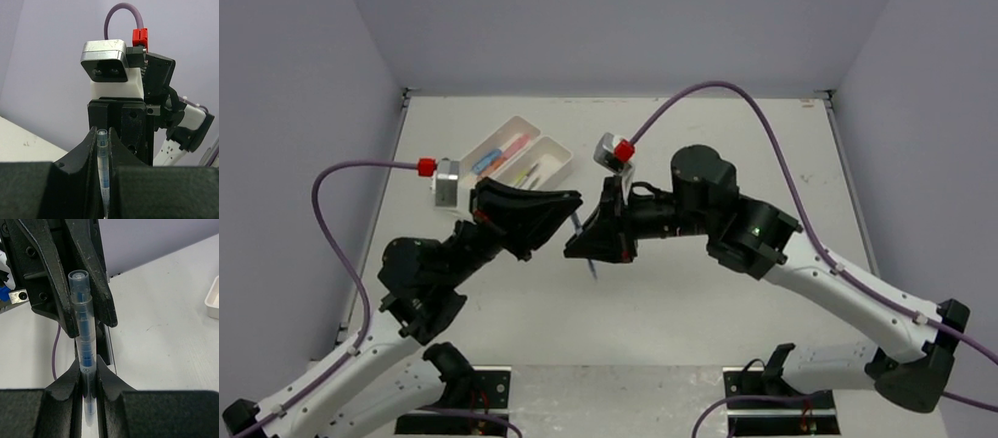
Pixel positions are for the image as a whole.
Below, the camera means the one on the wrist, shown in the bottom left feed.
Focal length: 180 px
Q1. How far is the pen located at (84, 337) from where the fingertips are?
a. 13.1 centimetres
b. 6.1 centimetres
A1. b

